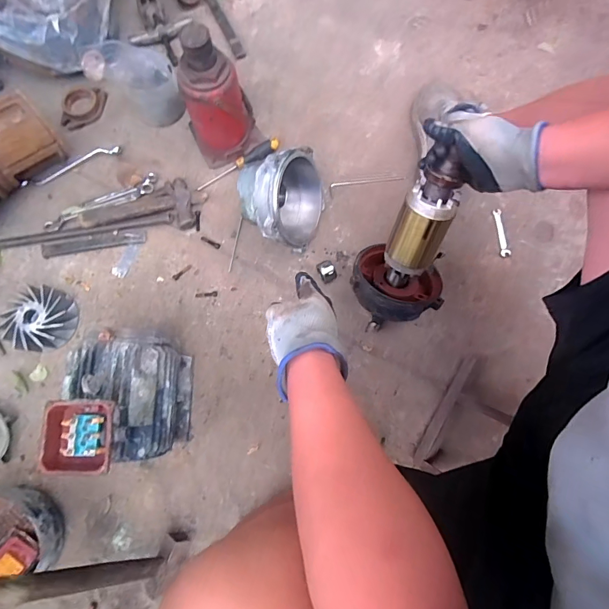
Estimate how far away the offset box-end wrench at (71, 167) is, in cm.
93.1
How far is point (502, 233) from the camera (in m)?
0.889
